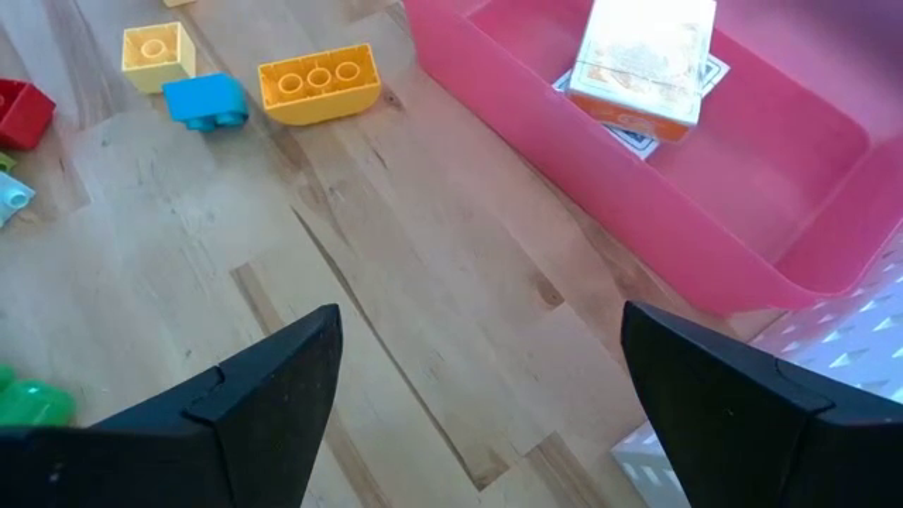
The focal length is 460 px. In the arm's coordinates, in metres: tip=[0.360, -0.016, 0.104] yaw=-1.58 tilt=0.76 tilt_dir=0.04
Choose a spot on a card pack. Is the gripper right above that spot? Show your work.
Card pack: at (641, 64)
Where the gripper would land: (482, 389)
Offset right in the image: about 0.086 m
Offset up in the image: about 0.157 m
Image right, in the arm's axes = (cos(yaw), sin(yaw)) = (cos(-1.58), sin(-1.58)) = (-0.009, -1.000)
Image up, in the arm's axes = (-sin(yaw), cos(yaw)) = (1.000, -0.009)
Move = offset right * image right + offset up * image up = 0.086 * (-0.009, -1.000) + 0.157 * (1.000, -0.009) = (0.156, -0.087) m
Target = tip + move = (0.360, -0.016) + (0.156, -0.087) = (0.516, -0.103) m
Length of the move = sqrt(0.156^2 + (-0.087)^2) = 0.179 m
Lined up (within 0.02 m)? 0.179 >= 0.02, so no
